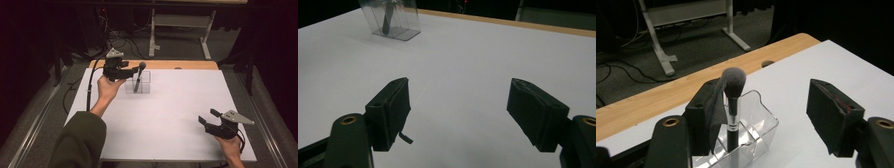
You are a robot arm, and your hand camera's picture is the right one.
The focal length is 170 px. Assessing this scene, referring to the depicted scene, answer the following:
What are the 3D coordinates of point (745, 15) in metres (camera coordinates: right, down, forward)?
(0.001, -0.912, 2.237)

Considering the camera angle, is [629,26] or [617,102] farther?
[629,26]

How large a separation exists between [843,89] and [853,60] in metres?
0.14

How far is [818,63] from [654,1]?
4.941ft

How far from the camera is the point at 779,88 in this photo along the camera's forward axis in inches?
15.71

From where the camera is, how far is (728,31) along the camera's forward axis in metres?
1.78

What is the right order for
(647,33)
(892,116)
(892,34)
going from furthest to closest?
(647,33) → (892,34) → (892,116)

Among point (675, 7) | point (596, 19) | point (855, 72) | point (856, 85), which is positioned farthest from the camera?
point (675, 7)

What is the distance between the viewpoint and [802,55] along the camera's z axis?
0.49m

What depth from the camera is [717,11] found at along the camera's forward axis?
1.62 m

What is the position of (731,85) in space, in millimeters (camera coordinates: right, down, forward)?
(-16, 2, 201)

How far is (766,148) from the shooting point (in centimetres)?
27.6

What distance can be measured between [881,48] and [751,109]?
856 millimetres

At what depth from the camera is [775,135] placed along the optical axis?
1.034 feet

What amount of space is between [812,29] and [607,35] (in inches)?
57.67

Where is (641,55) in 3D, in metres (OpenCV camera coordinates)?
(-0.931, -0.254, 1.538)

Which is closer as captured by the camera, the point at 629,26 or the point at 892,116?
the point at 892,116

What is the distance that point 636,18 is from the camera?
158.2 cm

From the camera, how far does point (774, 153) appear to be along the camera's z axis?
0.29 m

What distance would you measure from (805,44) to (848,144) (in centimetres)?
55.7

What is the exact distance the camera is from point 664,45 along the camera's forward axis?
1659 millimetres

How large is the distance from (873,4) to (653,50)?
66.36 inches

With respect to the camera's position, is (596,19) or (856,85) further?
(596,19)
